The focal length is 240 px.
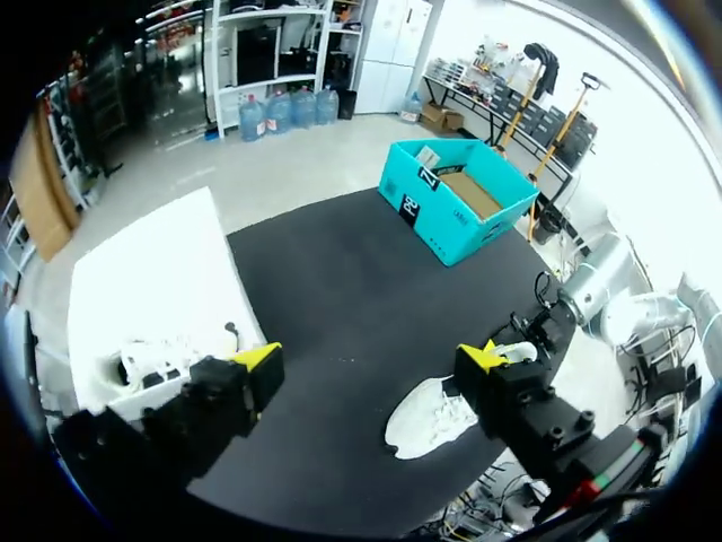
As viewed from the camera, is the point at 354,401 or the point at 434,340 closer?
the point at 354,401

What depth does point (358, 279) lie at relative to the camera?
0.467 metres

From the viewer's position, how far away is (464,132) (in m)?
3.109

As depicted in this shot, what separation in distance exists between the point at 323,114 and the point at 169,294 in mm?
2614

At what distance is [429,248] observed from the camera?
0.550 m

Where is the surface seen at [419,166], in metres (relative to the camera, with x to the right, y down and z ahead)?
(0.113, -0.212, 0.469)

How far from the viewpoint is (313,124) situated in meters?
2.322

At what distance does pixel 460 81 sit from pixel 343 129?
184.5 cm

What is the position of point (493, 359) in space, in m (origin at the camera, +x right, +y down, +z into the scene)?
(0.053, 0.039, 0.083)

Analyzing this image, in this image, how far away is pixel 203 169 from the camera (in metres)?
1.671

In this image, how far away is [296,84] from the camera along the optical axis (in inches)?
80.53

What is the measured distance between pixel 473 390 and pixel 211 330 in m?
0.353

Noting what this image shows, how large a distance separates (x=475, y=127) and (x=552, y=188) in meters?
1.479

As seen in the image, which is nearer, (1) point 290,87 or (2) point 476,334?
(2) point 476,334

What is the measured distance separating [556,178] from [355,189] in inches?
103.11

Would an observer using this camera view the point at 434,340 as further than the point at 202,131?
No

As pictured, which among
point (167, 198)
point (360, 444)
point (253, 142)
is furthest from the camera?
point (253, 142)

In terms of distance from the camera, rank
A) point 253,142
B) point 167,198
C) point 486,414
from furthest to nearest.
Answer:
point 253,142
point 167,198
point 486,414

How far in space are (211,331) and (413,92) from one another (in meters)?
3.648

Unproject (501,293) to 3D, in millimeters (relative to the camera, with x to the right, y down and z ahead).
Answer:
(336, 68, 521)

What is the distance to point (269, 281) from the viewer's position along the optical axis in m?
0.426

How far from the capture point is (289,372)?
1.135 feet

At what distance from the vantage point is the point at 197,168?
1672mm
